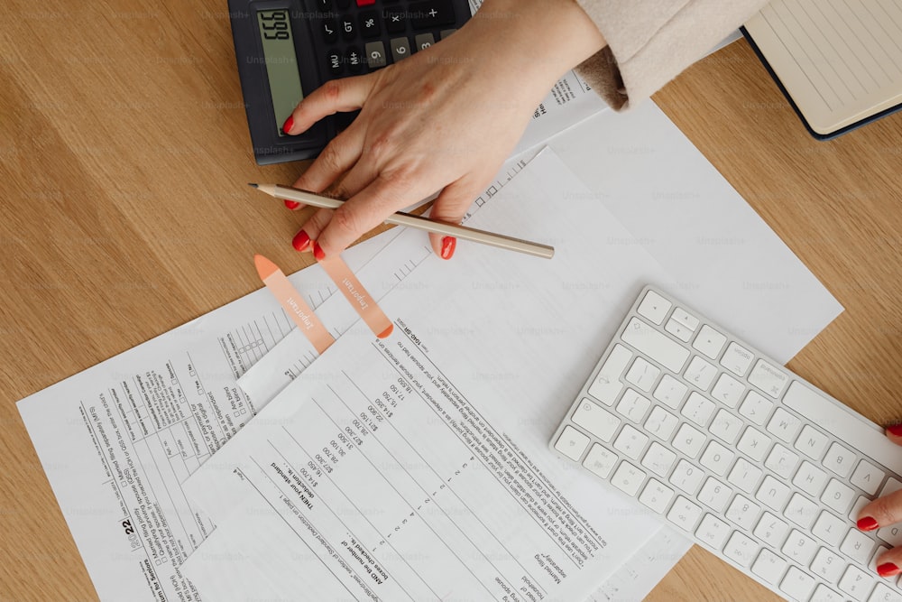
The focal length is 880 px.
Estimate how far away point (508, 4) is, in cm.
49.1
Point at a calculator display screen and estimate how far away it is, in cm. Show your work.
Position in the image: (280, 63)
Edge pixels: (273, 11), (283, 134)
Span in pixels = sqrt((283 - 273)^2 + (134 - 11)^2) = 123 px
Physical span: about 7.3 cm
Distance from the camera = focal length * physical span / span in pixels = 880 * 7.3 / 123 = 52.2 cm
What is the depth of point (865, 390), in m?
0.527
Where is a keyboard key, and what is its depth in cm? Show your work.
Position in the image: (655, 345)
Edge pixels: (626, 327), (685, 364)
Span in pixels = sqrt((685 - 626)^2 + (364 - 327)^2) = 70 px
Physical span: about 4.2 cm
Distance from the camera = focal length * physical span / span in pixels = 880 * 4.2 / 70 = 52.8 cm
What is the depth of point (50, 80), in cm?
52.8
